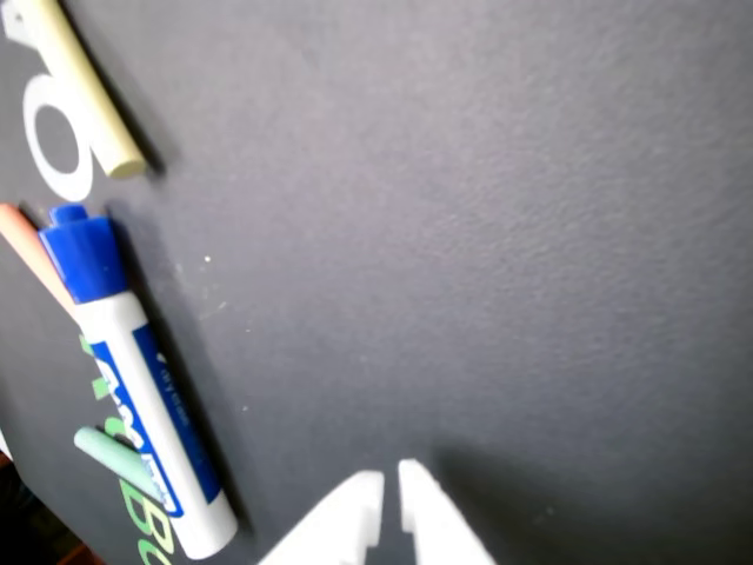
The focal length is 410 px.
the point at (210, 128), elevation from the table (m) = 0.00
